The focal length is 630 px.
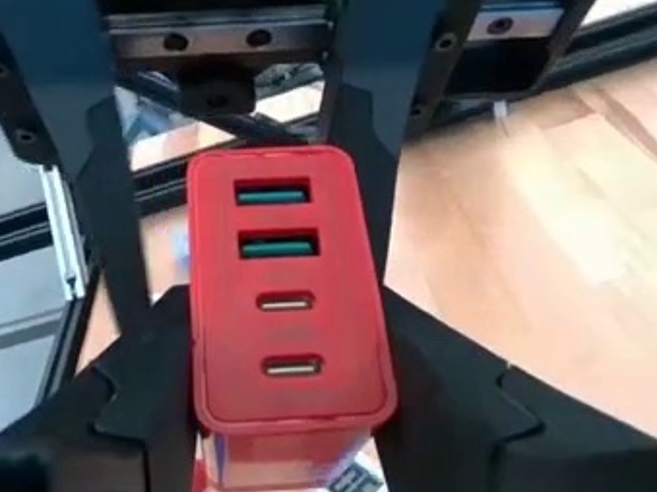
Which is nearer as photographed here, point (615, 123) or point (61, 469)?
point (61, 469)

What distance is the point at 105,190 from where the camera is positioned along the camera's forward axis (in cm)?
11.6

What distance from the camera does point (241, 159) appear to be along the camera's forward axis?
3.94 inches

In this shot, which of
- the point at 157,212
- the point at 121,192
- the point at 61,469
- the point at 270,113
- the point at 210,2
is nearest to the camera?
the point at 61,469

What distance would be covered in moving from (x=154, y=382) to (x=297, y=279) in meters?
0.029

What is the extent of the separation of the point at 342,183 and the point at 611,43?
0.633 metres

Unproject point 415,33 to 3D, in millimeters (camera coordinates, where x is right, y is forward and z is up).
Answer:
(18, 132, 44)

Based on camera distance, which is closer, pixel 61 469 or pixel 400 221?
pixel 61 469

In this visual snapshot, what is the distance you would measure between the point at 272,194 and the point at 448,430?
0.145 feet

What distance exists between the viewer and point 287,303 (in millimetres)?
92

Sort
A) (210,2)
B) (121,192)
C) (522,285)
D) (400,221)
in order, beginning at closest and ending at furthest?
(121,192) < (210,2) < (522,285) < (400,221)

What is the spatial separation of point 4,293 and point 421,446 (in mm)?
2381

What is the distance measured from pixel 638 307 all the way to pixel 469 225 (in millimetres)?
134

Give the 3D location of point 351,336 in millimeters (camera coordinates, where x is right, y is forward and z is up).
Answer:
(3, 89, -12)

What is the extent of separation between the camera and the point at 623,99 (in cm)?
58.9

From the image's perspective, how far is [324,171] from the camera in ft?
0.330

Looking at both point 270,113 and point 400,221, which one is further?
point 270,113

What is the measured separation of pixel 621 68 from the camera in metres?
0.629

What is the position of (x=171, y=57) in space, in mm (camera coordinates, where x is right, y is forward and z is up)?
(-40, 152, 48)

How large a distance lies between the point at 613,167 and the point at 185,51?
1.480 feet

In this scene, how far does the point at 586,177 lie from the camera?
0.522 metres

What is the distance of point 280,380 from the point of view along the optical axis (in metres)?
0.085

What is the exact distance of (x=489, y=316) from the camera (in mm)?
435
